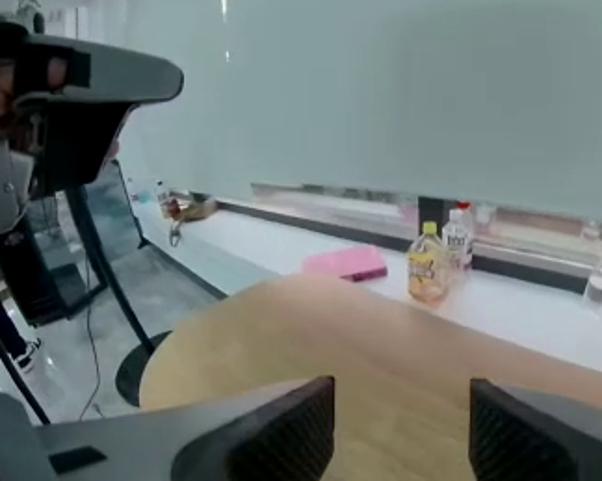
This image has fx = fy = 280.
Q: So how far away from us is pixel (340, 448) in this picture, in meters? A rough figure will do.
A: 0.32 m
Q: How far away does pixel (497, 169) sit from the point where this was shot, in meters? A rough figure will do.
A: 0.50 m
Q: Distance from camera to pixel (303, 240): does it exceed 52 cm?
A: yes
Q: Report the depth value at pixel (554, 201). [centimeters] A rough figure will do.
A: 43 cm
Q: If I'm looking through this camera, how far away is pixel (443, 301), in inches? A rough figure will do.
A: 24 in
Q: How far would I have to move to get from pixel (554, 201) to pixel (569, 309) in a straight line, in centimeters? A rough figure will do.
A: 29 cm
